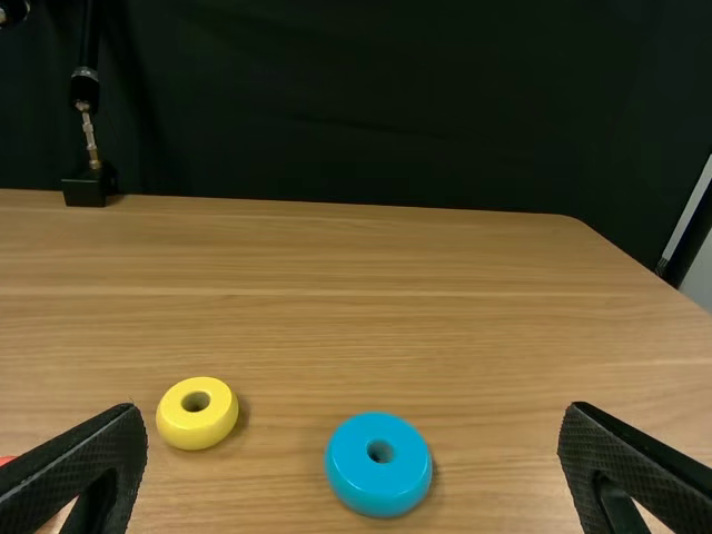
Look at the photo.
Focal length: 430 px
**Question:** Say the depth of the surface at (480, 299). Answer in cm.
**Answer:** Approximately 44.2 cm.

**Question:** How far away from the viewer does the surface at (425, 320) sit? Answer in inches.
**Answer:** Approximately 15.8 in.

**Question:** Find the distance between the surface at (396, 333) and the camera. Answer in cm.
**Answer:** Approximately 38.2 cm.

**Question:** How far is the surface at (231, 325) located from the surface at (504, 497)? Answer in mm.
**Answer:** Approximately 240 mm.

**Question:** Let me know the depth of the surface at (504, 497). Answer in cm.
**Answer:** Approximately 25.4 cm.

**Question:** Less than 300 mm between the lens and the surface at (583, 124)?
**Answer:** No.

